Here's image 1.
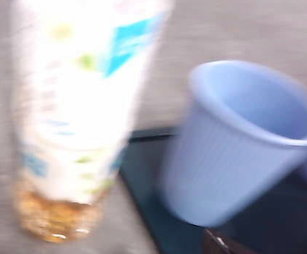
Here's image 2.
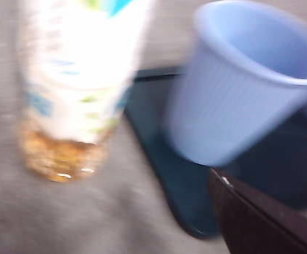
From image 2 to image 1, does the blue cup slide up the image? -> No.
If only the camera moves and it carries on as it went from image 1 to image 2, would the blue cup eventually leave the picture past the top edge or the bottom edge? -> The top edge.
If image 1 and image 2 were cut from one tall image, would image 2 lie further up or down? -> Down.
